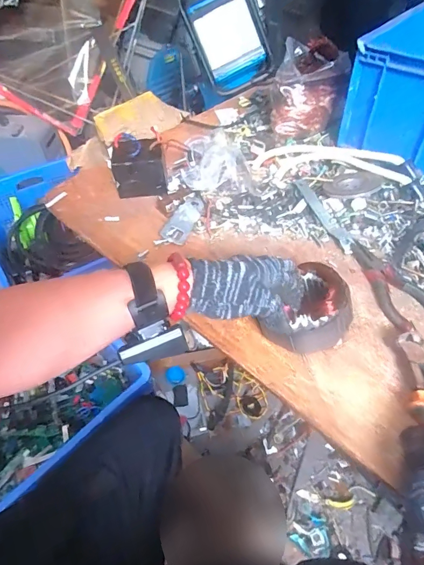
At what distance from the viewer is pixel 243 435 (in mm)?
1108

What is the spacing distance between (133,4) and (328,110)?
3.879 ft

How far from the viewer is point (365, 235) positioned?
575mm

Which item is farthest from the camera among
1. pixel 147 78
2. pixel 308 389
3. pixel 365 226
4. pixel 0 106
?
pixel 147 78

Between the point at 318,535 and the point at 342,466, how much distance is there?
7.35 inches

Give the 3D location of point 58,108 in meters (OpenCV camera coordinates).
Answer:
(-0.607, -0.690, 1.520)

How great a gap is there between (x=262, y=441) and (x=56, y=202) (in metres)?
0.866

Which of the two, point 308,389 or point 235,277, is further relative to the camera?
point 308,389

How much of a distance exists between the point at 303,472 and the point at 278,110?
0.928 meters

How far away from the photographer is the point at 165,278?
369 mm

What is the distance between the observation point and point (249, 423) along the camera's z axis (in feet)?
3.697

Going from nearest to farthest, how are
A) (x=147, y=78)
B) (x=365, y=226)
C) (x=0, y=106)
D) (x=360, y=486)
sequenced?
1. (x=365, y=226)
2. (x=360, y=486)
3. (x=0, y=106)
4. (x=147, y=78)

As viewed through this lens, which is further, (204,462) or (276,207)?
(204,462)

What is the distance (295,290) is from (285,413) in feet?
2.830

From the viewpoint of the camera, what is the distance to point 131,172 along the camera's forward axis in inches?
24.59

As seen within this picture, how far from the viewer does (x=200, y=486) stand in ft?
3.473

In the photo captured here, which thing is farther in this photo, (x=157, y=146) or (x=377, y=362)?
(x=157, y=146)

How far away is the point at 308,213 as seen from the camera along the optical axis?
599 mm

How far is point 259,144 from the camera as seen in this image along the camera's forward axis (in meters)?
0.708

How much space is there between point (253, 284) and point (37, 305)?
197 mm

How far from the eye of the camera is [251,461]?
108.3cm

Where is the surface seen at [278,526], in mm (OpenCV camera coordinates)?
(173, 631, 977)

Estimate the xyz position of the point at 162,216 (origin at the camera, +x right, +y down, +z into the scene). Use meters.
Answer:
(-0.080, -0.107, 0.621)
